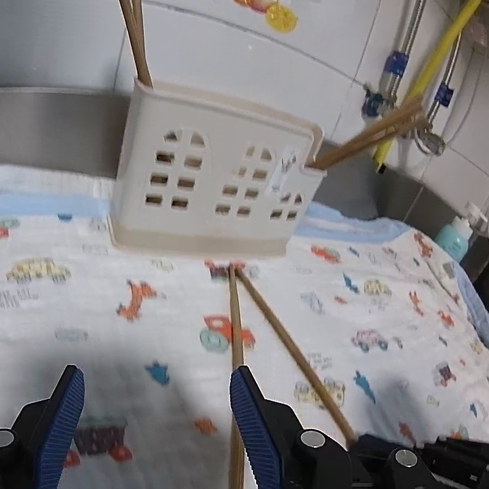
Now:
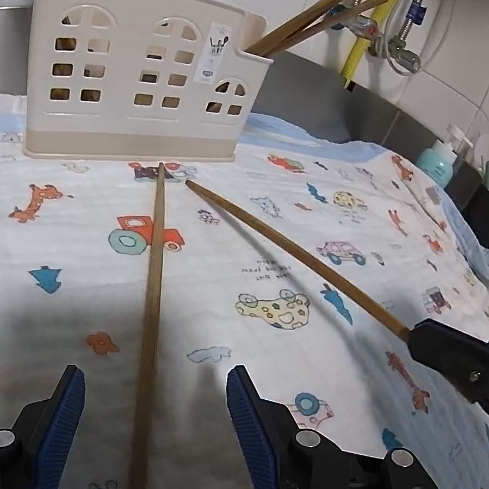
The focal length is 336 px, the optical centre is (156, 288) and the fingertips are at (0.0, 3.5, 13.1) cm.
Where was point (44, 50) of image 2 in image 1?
[144, 159]
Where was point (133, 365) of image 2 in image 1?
[227, 441]
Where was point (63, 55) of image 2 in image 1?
[161, 166]
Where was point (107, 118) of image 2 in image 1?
[191, 223]
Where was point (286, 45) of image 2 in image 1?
[340, 161]
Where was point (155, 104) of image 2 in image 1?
[231, 213]
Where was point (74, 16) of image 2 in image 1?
[175, 134]
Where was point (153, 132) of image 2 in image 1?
[226, 235]
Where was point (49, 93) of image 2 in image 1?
[144, 198]
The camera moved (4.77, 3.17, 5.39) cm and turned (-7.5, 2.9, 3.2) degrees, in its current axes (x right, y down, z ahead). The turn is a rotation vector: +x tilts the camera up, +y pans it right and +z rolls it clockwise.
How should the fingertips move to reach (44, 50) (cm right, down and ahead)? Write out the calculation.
In image 1: (144, 159)
Lens distortion: too large to triangulate
Estimated depth ~ 17.2 cm
Right of the camera ~ -7.5 cm
Down from the camera ~ -15.7 cm
Offset = (right, down, depth) - fingertips = (-7.5, -15.7, 17.2) - (0.0, 3.5, 13.1) = (-7.5, -19.2, 4.1) cm
Between the fingers? no
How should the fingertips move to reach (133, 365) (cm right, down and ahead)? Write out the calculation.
In image 1: (227, 441)
Lens distortion: too large to triangulate
Estimated depth ~ 14.3 cm
Right of the camera = (x - centre x) * depth / focal length = (133 - 156) * 14.3 / 336 = -1.0 cm
Down from the camera = (y - centre y) * depth / focal length = (365 - 288) * 14.3 / 336 = 3.3 cm
Offset = (right, down, depth) - fingertips = (-1.0, 3.3, 14.3) - (0.0, 3.5, 13.1) = (-1.0, -0.2, 1.2) cm
Between the fingers? maybe
